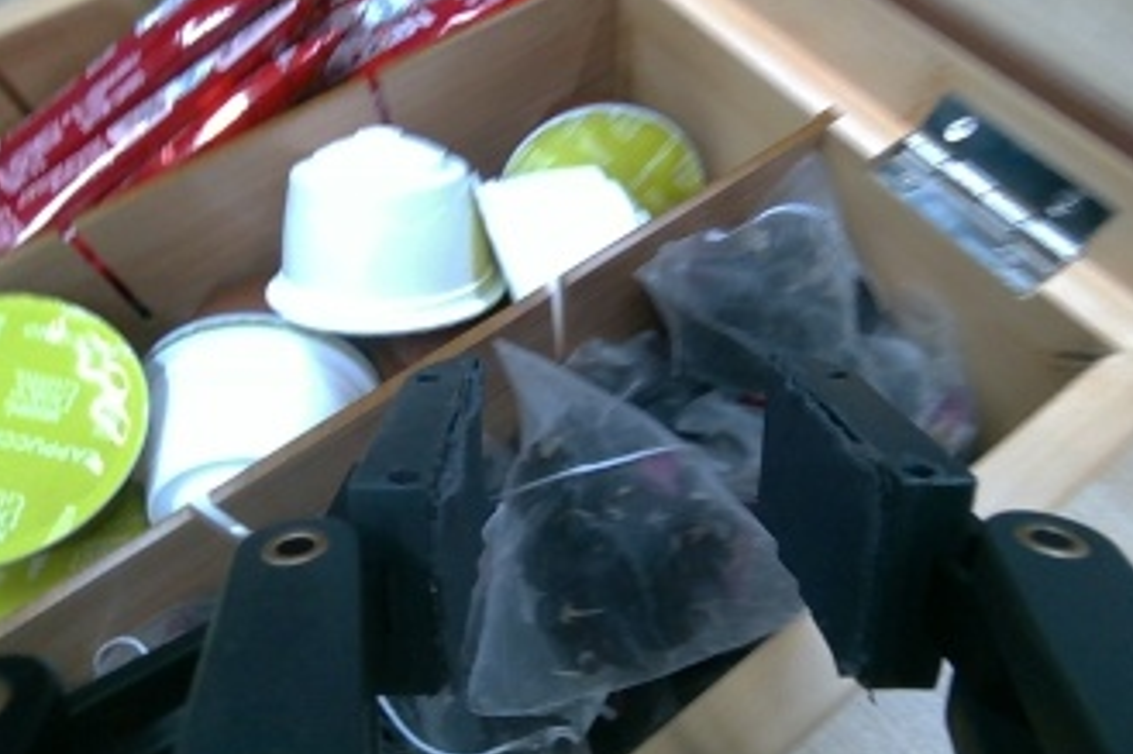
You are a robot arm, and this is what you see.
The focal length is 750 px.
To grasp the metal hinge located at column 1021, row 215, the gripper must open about 2.0cm.
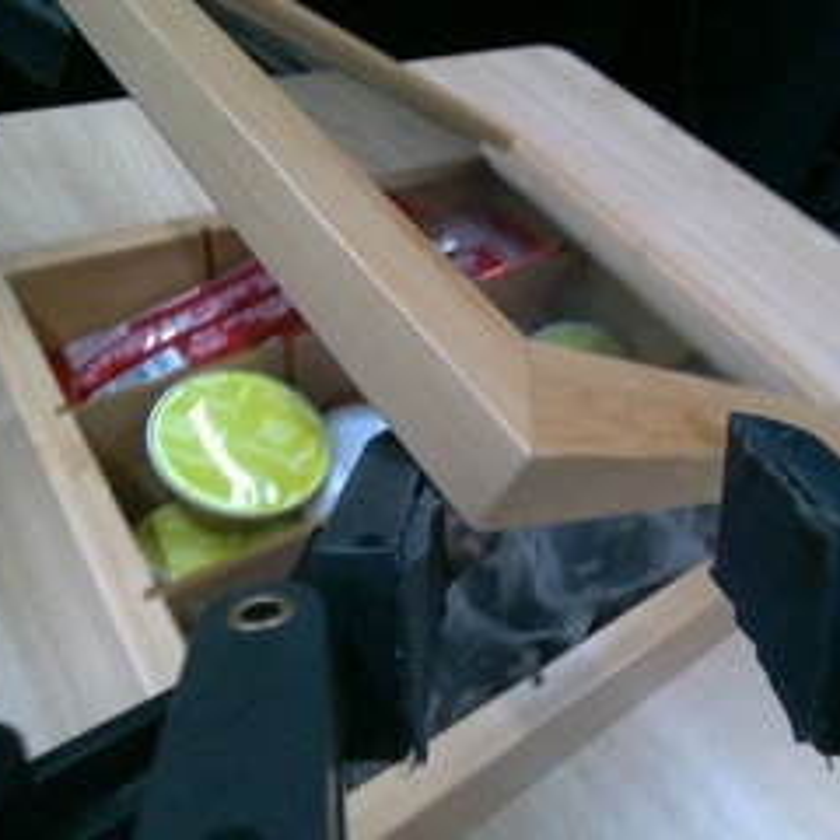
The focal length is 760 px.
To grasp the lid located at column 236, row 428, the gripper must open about 5.1cm.
